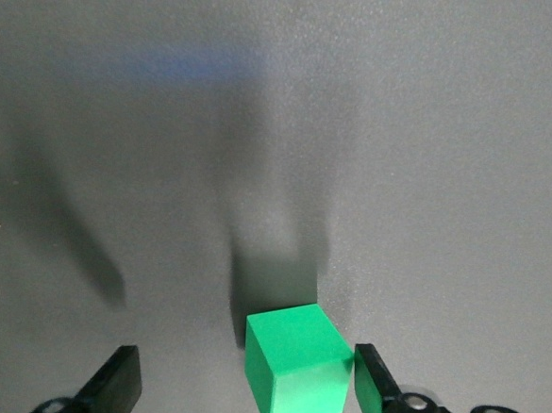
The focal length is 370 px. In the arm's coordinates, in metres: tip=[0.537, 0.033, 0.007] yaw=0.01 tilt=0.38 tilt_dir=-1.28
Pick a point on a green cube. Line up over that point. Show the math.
Green cube: pixel (295, 367)
Spot straight below the gripper: (247, 368)
Offset right in the image: about 0.017 m
Offset up in the image: about 0.022 m
Image right, in the arm's axes = (cos(yaw), sin(yaw)) = (cos(0.01), sin(0.01)) = (1.000, 0.010)
Image up, in the arm's axes = (-sin(yaw), cos(yaw)) = (-0.010, 1.000)
Move = offset right * image right + offset up * image up = 0.017 * (1.000, 0.010) + 0.022 * (-0.010, 1.000) = (0.017, 0.022) m
Target = tip + move = (0.537, 0.033) + (0.017, 0.022) = (0.554, 0.055) m
Distance to move = sqrt(0.017^2 + 0.022^2) = 0.028 m
Lined up before moving (within 0.02 m)? 0.028 >= 0.02, so no
